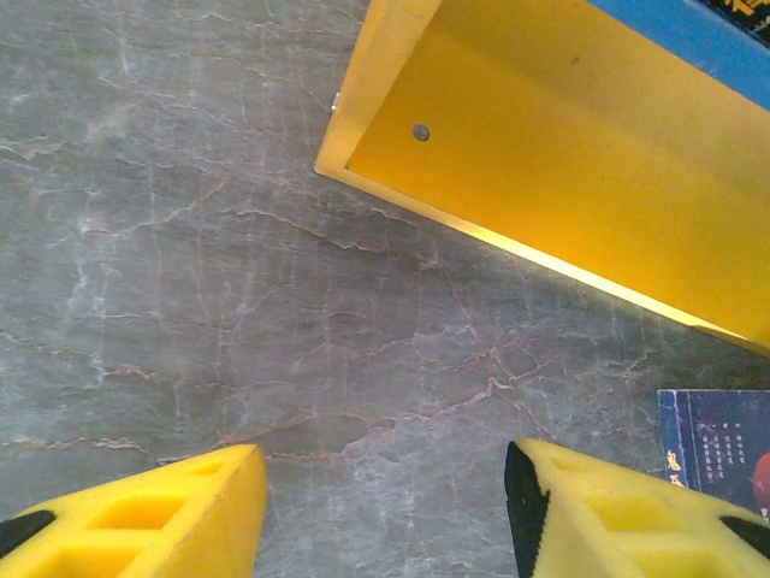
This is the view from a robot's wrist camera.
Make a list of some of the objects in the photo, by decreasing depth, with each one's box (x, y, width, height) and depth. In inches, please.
yellow metal box: [316, 0, 454, 350]; 10.5 in
dark blue book: [658, 390, 112, 131]; 10.1 in

